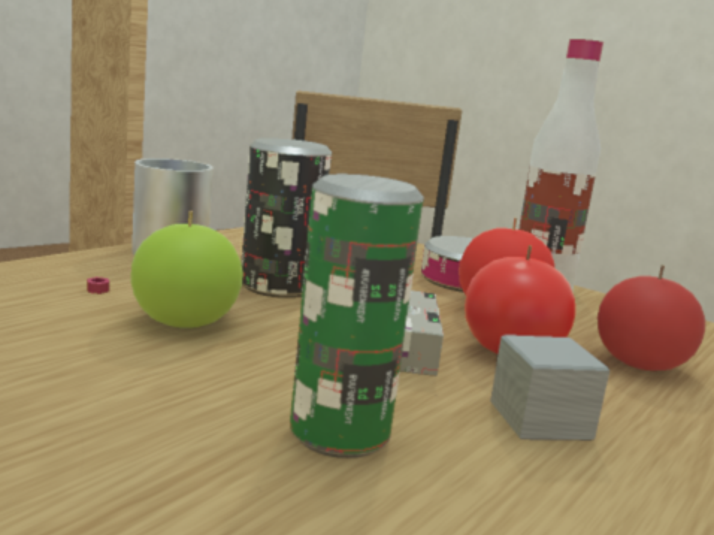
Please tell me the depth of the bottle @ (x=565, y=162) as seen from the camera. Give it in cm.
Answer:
65.3 centimeters.
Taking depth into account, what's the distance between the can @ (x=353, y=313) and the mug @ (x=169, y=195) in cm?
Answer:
34.5 centimeters.
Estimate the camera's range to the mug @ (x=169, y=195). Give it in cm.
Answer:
62.6 centimeters.
